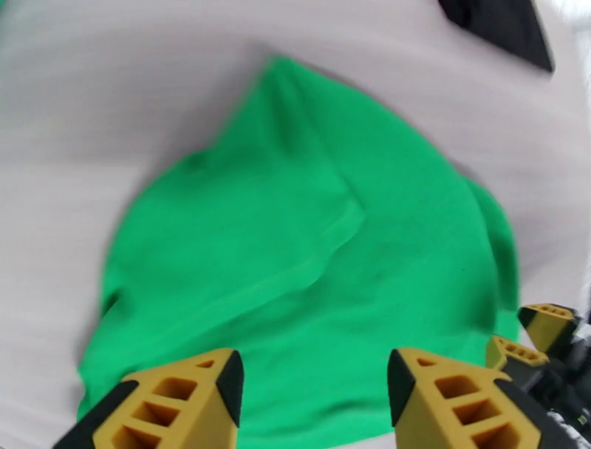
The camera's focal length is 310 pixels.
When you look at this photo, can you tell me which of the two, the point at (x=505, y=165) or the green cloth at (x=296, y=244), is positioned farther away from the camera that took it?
the point at (x=505, y=165)
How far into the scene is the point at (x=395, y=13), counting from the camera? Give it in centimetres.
21.9 cm
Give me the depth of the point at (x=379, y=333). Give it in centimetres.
23.9 cm
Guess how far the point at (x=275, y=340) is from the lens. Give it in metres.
0.210 m
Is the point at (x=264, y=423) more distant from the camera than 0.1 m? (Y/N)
Y
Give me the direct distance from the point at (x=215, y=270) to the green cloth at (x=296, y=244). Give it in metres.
0.055 m
